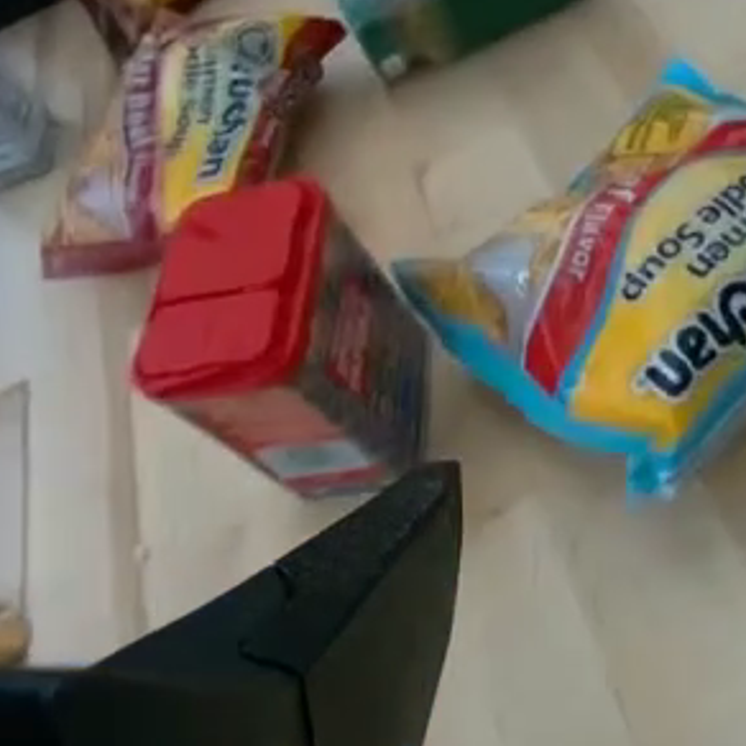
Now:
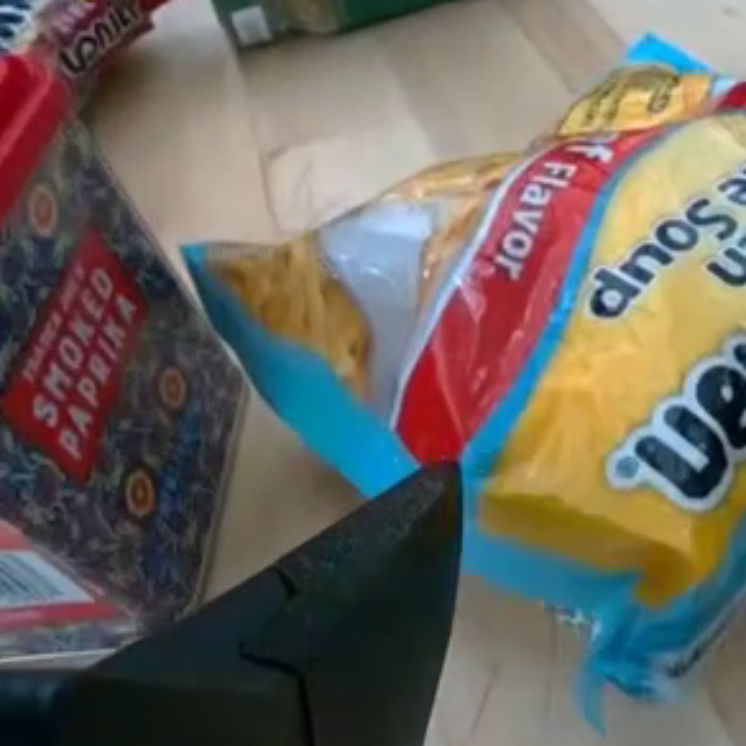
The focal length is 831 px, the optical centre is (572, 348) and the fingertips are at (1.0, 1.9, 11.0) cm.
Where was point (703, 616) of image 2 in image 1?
[680, 455]
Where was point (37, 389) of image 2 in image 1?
[338, 358]
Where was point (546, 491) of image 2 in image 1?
[601, 398]
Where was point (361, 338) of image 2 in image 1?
[501, 318]
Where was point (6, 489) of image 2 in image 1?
[335, 410]
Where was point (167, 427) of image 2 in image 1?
[394, 368]
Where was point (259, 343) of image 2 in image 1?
[444, 322]
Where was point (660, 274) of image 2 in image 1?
[658, 274]
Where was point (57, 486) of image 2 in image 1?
[354, 406]
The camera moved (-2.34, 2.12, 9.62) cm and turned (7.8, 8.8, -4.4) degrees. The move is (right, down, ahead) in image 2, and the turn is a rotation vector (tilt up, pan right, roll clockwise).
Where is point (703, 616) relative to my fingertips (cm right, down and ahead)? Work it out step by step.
In image 1: (680, 455)
Lens distortion: small
Without the rotation = (680, 455) rotated by (-7.8, -8.8, 4.4) degrees = (540, 575)
Parallax in x = 540 - 703 = -163 px
Pixels from centre = 540 - 572 = -32 px
Depth = (focal length * move right - pixels from centre * move ahead) / parallax = (831 * (-2.34) - (-32) * 9.62) / (-163) = (-1944.54 - (-307.84)) / (-163) = -1636.7 / (-163) = 10.0 cm
Right of the camera = (x - centre x) * depth / focal length = (703 - 572) * 10.0 / 831 = 1.6 cm
Down from the camera = (y - centre y) * depth / focal length = (616 - 348) * 10.0 / 831 = 3.2 cm
From the fingertips = (right, down, depth) - fingertips = (1.6, 3.2, 10.0) - (1.0, 1.9, 11.0) = (0.6, 1.3, -1.0) cm
Would closing now pinch that exact spot? yes
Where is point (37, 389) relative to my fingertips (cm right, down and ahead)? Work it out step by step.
In image 1: (338, 358)
Lens distortion: small
Without the rotation = (338, 358) rotated by (-7.8, -8.8, 4.4) degrees = (185, 452)
Parallax in x = 185 - 37 = 148 px
Pixels from centre = 185 - 572 = -387 px
Depth = (focal length * move right - pixels from centre * move ahead) / parallax = (831 * (-2.34) - (-387) * 9.62) / 148 = (-1944.54 - (-3722.94)) / 148 = 1778.4 / 148 = 12.0 cm
Right of the camera = (x - centre x) * depth / focal length = (37 - 572) * 12.0 / 831 = -7.7 cm
Down from the camera = (y - centre y) * depth / focal length = (389 - 348) * 12.0 / 831 = 0.6 cm
From the fingertips = (right, down, depth) - fingertips = (-7.7, 0.6, 12.0) - (1.0, 1.9, 11.0) = (-8.7, -1.3, 1.0) cm
Would closing now pinch that exact spot? no
